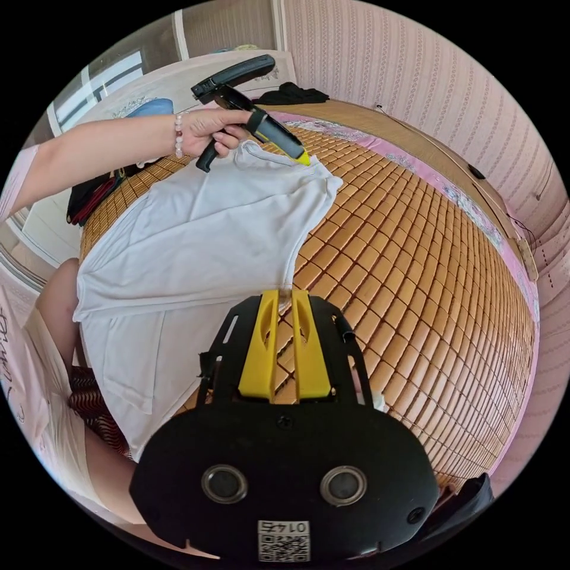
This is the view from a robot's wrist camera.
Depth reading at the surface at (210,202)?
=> 23.5 centimetres
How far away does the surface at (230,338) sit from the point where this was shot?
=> 7.8 centimetres
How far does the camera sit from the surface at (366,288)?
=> 17.4 centimetres
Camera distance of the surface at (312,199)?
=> 21.7 centimetres
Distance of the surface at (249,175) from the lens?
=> 25.5 centimetres
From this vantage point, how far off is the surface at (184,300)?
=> 17.2 centimetres
